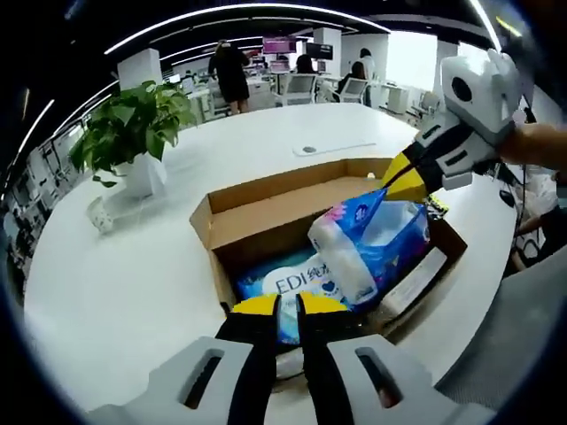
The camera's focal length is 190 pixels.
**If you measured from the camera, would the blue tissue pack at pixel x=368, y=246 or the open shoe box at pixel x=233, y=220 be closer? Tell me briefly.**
The blue tissue pack is closest.

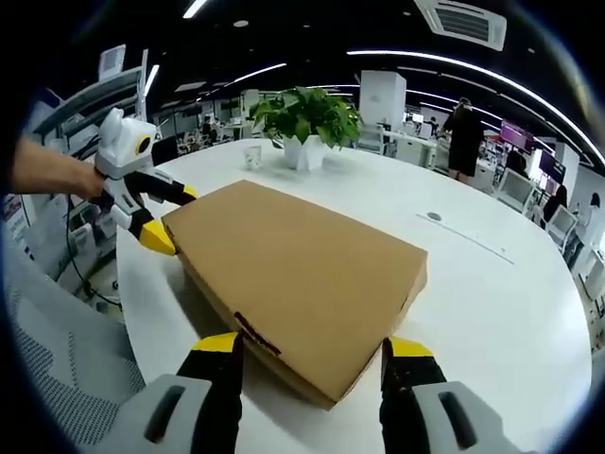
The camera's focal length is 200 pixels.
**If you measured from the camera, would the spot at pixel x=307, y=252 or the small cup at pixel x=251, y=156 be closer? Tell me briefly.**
The spot at pixel x=307, y=252 is closest.

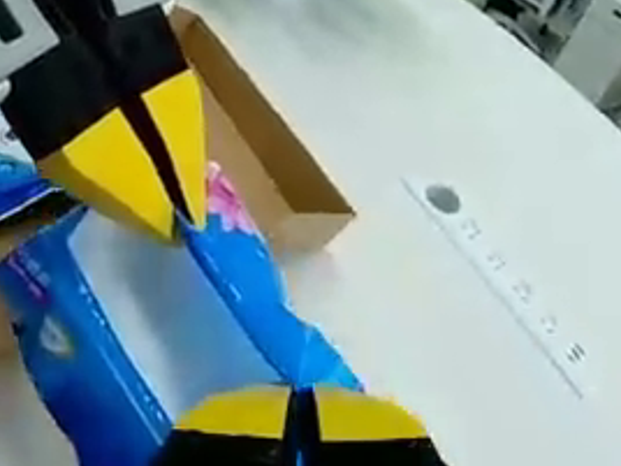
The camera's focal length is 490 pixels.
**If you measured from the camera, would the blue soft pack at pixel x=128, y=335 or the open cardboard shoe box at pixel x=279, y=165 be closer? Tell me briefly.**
The blue soft pack is closest.

